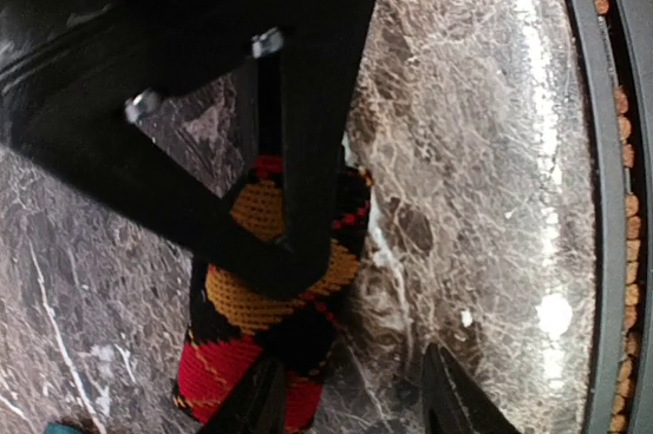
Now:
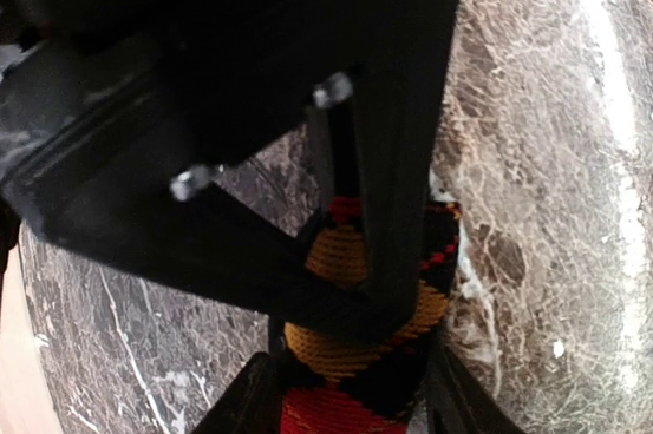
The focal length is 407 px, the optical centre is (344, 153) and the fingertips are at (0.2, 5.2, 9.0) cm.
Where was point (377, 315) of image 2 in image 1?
[293, 266]
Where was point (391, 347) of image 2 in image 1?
[303, 302]
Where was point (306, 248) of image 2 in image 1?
[230, 201]
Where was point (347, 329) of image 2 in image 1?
[265, 277]
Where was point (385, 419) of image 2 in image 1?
[298, 375]
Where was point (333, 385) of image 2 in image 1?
[248, 337]
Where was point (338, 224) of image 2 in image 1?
[260, 179]
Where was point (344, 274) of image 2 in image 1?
[263, 226]
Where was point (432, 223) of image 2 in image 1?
[345, 185]
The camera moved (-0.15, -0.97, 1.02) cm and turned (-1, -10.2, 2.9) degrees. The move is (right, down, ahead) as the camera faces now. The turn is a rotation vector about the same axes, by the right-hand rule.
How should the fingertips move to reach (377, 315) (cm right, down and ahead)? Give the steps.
Match in image 1: (293, 266)
Lens distortion: too large to triangulate
Estimated depth: about 8.1 cm
Right of the camera: about 0.7 cm
Down from the camera: about 3.4 cm
From the fingertips = (right, down, depth) - fingertips = (0.7, 3.4, 8.1) - (0.2, 5.2, 9.0) = (0.5, -1.8, -0.9) cm
If I closed now, would that point be between the fingertips? no
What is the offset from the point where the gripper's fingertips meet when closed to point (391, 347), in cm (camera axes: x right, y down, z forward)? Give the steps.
Match in image 1: (303, 302)
Lens distortion: too large to triangulate
Estimated depth: about 8.6 cm
Right of the camera: about 1.1 cm
Down from the camera: about 4.5 cm
From the fingertips = (right, down, depth) - fingertips = (1.1, 4.5, 8.6) - (0.2, 5.2, 9.0) = (0.9, -0.7, -0.4) cm
If I closed now, would that point be between the fingertips? yes
